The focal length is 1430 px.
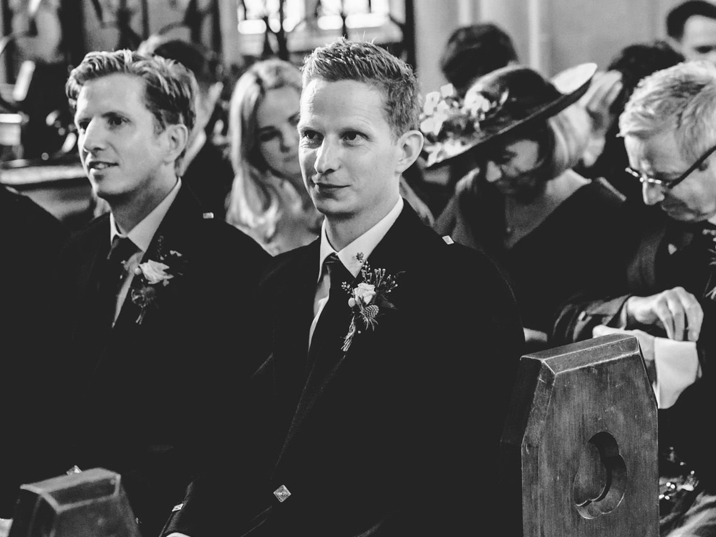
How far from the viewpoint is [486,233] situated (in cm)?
431

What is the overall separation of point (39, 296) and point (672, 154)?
150 cm

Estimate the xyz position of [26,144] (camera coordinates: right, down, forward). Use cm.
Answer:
(-171, -64, 753)

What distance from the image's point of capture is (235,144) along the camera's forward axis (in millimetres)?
4713

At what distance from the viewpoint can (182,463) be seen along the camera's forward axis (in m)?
2.97

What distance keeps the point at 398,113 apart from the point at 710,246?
42.5 inches

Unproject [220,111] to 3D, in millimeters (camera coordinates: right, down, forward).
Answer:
(-595, -680, 6263)

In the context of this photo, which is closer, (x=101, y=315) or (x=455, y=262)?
(x=455, y=262)

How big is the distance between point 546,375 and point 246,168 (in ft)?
8.07

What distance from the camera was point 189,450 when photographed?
2.99 metres

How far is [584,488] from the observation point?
2.48 metres

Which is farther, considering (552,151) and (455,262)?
(552,151)

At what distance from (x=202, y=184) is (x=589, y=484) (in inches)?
113

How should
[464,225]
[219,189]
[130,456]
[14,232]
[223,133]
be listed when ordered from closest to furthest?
[130,456]
[14,232]
[464,225]
[219,189]
[223,133]

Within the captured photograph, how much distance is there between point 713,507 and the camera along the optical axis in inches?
123

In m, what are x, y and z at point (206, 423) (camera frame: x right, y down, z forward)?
(-0.31, 0.32, 2.96)

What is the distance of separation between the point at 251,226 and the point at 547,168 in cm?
100

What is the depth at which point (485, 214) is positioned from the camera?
4329mm

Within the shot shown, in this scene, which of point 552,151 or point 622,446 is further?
point 552,151

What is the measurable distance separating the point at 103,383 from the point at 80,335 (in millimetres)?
162

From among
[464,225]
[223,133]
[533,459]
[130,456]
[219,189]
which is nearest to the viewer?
[533,459]

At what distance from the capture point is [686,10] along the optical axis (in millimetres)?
6695

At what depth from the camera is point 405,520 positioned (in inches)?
96.1
